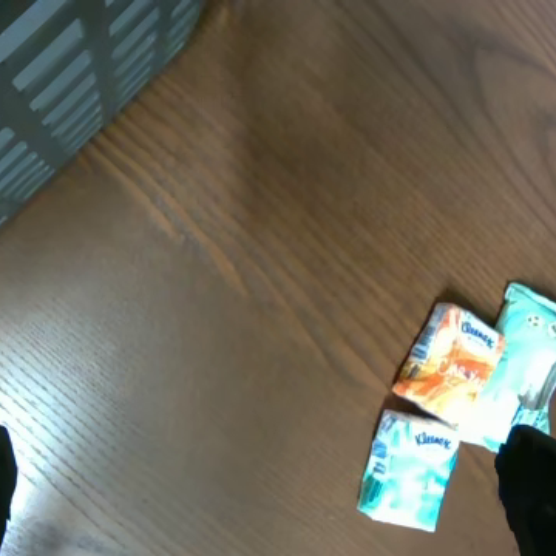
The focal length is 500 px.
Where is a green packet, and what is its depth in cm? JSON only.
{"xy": [414, 442], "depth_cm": 34.0}
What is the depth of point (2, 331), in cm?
31.9
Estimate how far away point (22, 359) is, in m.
0.321
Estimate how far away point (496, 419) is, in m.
0.354
